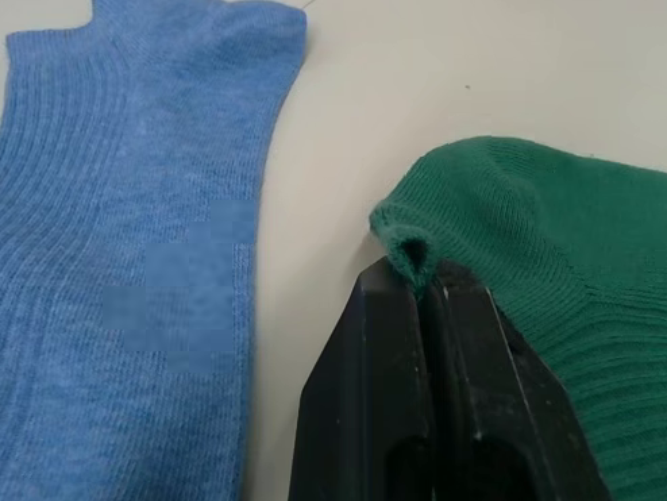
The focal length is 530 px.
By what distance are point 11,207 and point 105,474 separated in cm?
7.0

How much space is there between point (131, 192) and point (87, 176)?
1.3cm

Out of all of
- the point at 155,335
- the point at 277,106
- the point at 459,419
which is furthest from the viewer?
the point at 277,106

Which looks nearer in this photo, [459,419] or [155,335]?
[459,419]

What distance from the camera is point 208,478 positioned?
0.316ft

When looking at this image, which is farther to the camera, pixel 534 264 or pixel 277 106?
pixel 277 106

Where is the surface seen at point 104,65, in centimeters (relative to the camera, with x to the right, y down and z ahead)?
(-7.0, -5.6, 16.3)

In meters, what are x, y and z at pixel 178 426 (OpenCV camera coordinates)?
(-0.028, 0.032, 0.100)

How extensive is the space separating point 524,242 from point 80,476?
0.093 m

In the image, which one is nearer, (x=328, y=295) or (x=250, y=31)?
(x=328, y=295)

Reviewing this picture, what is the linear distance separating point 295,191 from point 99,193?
47mm

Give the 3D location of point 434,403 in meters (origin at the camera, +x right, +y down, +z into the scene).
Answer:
(0.013, 0.019, 0.068)

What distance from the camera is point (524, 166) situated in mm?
123

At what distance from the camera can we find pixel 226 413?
4.01 inches

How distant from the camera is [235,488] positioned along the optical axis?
0.309 ft

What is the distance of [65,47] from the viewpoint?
0.559 ft

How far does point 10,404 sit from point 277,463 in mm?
50

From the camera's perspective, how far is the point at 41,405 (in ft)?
0.330

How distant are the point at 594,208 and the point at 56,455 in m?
0.120

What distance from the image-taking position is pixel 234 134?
0.478ft

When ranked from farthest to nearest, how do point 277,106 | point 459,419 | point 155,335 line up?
point 277,106, point 155,335, point 459,419

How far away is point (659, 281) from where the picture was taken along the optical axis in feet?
0.357

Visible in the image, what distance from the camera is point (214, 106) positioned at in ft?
0.499
